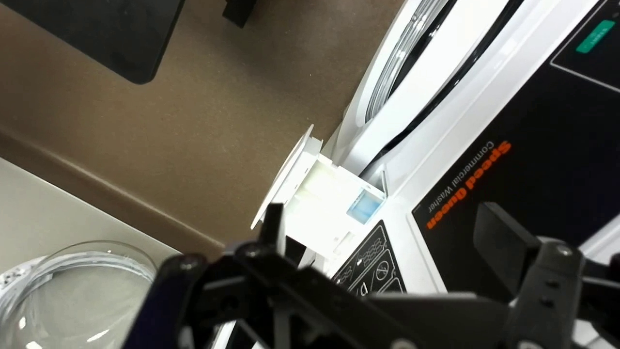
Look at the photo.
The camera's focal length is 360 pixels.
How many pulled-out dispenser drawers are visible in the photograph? There is one pulled-out dispenser drawer visible.
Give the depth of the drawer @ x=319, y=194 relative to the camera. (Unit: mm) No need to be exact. approximately 454mm
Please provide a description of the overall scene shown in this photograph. The photograph shows a white Speed Queen commercial washer with a black panel, seen at a tilted angle beside a brown floor. A white dispenser drawer has been pulled out from the machine, and a round door is visible near the top. Dark gripper parts extend across the bottom of the view, and a round transparent door appears in the lower left corner.
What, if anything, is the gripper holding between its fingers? The gripper does not appear to be holding anything between its fingers.
